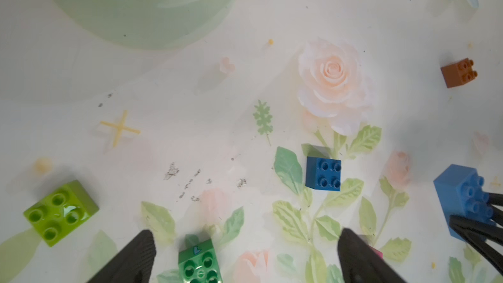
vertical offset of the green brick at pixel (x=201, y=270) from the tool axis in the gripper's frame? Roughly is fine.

4in down.

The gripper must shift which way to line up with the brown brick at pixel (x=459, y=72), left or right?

Right.

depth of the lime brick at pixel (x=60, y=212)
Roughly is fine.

Approx. 6in.

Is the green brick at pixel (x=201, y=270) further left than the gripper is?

Yes.

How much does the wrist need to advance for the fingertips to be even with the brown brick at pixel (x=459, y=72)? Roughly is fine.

Approx. 10in.

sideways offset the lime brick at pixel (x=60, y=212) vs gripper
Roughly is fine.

6in left.

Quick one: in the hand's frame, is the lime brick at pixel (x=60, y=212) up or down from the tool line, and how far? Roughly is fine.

2in down.

